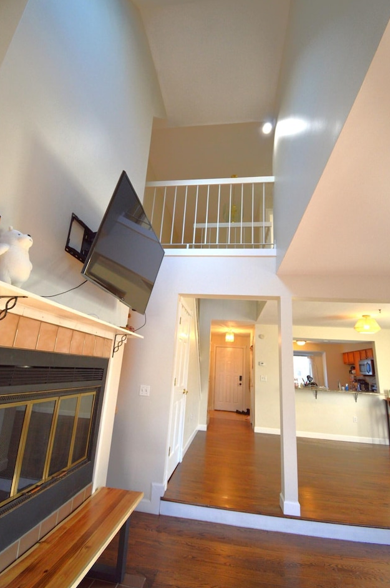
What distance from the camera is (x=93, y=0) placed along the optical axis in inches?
71.3

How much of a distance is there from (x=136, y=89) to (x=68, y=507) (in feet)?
11.4

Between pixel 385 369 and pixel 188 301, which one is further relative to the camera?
pixel 385 369

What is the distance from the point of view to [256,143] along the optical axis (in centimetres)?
450

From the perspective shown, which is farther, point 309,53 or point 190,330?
point 190,330

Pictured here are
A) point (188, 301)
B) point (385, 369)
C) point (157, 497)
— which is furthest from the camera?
point (385, 369)

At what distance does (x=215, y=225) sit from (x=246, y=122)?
1797mm

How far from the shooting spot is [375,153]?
3.78 ft

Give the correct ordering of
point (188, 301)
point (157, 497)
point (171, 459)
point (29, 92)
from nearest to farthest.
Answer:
point (29, 92), point (157, 497), point (171, 459), point (188, 301)

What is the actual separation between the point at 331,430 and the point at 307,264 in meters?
4.49

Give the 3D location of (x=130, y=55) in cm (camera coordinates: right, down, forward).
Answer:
(-62, -226, 246)

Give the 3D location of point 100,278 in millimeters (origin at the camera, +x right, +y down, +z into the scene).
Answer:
(-543, -89, 1486)

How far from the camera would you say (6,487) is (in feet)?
3.70

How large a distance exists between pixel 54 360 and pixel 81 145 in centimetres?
133

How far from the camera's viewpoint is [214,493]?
2.56 metres

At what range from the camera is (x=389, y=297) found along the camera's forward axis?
2.67m

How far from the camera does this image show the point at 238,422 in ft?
20.9

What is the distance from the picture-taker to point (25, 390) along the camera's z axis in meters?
1.20

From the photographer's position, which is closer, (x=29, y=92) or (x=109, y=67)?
(x=29, y=92)

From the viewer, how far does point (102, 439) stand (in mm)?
1935

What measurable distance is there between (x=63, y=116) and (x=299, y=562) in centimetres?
332

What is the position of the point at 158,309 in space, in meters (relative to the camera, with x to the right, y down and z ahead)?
(-0.40, 0.17, 2.84)

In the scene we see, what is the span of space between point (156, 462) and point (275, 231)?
8.91 ft
